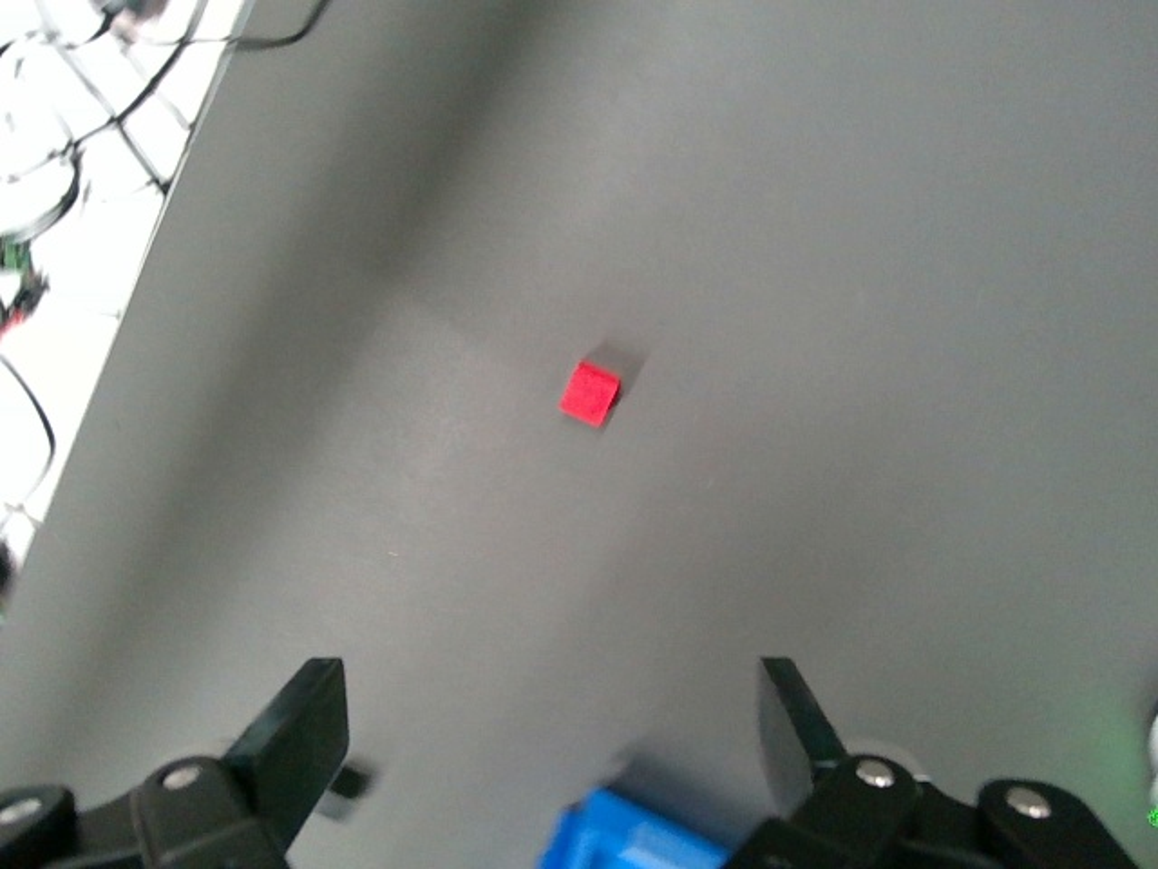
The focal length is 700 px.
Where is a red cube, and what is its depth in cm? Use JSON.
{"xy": [592, 388], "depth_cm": 55.4}
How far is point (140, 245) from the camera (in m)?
0.592
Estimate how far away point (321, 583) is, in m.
0.660
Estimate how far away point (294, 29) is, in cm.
53.0
